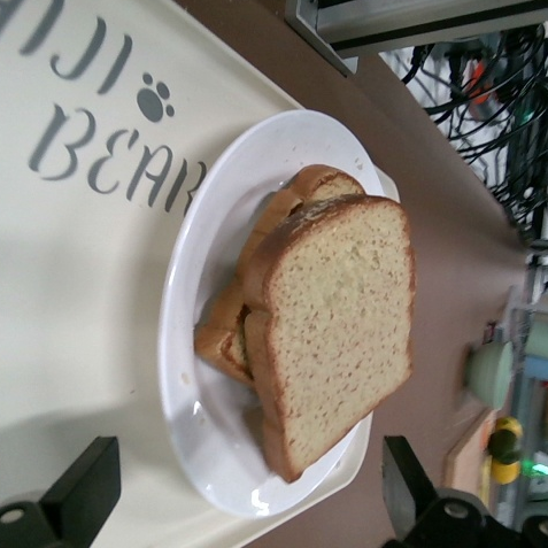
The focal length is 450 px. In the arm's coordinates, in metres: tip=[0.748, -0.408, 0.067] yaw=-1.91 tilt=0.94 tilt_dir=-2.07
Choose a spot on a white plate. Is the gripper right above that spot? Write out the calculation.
White plate: at (211, 413)
Going straight down, the gripper lands at: (178, 413)
Gap right in the picture ≈ 0.038 m
Gap up in the picture ≈ -0.023 m
Picture right, in the arm's axes = (cos(yaw), sin(yaw)) = (cos(-1.91), sin(-1.91)) = (-0.333, -0.943)
Picture up, in the arm's axes = (-sin(yaw), cos(yaw)) = (0.943, -0.333)
Move = gap right × picture right + gap up × picture up = 0.038 × (-0.333, -0.943) + (-0.023) × (0.943, -0.333) = (-0.034, -0.028) m
New position = tip + move = (0.748, -0.408) + (-0.034, -0.028) = (0.714, -0.436) m
Length of the move = √((-0.034)² + (-0.028)²) = 0.044 m
Lined up (within 0.02 m)? 0.044 ≥ 0.02, so no
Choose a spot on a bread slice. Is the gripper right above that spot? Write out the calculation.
Bread slice: at (329, 280)
Going straight down, the gripper lands at: (178, 413)
Gap right in the picture ≈ 0.069 m
Gap up in the picture ≈ 0.049 m
Picture right, in the arm's axes = (cos(yaw), sin(yaw)) = (cos(-1.91), sin(-1.91)) = (-0.333, -0.943)
Picture up, in the arm's axes = (-sin(yaw), cos(yaw)) = (0.943, -0.333)
Move = gap right × picture right + gap up × picture up = 0.069 × (-0.333, -0.943) + 0.049 × (0.943, -0.333) = (0.023, -0.081) m
New position = tip + move = (0.748, -0.408) + (0.023, -0.081) = (0.771, -0.489) m
Length of the move = √(0.023² + (-0.081)²) = 0.084 m
Lined up (within 0.02 m)? 0.084 ≥ 0.02, so no
